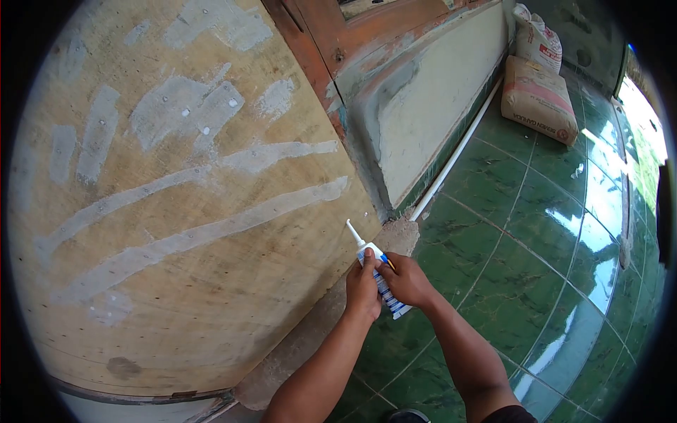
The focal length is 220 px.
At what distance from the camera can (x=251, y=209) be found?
0.894ft

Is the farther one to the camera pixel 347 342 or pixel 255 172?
pixel 347 342

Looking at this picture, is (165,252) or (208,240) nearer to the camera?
(165,252)

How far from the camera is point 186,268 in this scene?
0.232m

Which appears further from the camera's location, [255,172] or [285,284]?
[285,284]

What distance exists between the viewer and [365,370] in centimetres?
49.9

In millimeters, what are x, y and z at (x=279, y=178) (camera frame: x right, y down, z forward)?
(-81, -48, 282)

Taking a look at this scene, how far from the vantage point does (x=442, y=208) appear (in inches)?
24.94

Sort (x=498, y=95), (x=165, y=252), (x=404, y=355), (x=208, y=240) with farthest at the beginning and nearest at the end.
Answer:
(x=498, y=95), (x=404, y=355), (x=208, y=240), (x=165, y=252)

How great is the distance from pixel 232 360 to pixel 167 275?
0.398 m

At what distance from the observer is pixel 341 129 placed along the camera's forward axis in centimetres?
32.9

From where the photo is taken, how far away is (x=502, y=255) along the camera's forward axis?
0.503m

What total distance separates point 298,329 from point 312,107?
0.604 meters

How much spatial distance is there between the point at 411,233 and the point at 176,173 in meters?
0.594

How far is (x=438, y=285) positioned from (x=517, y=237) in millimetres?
300

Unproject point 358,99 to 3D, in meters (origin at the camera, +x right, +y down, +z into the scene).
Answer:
(0.028, -0.178, 0.304)

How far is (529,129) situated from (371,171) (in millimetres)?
786

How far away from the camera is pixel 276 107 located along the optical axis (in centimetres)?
21.9

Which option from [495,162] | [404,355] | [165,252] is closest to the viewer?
[165,252]

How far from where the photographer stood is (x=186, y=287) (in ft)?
0.803

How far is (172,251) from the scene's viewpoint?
0.205 m

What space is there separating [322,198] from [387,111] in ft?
0.629

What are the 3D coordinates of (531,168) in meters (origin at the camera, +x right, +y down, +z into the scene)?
(0.705, -0.169, 0.555)
